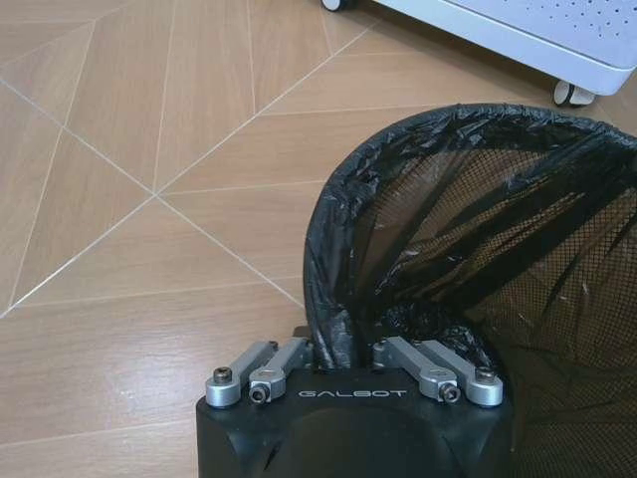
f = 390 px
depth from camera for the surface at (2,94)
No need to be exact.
61 centimeters
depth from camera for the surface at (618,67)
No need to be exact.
53 centimeters
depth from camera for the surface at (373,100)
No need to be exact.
63 centimeters
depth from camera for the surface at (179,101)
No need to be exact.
61 centimeters
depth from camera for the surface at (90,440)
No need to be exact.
38 centimeters
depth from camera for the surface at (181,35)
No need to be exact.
70 centimeters
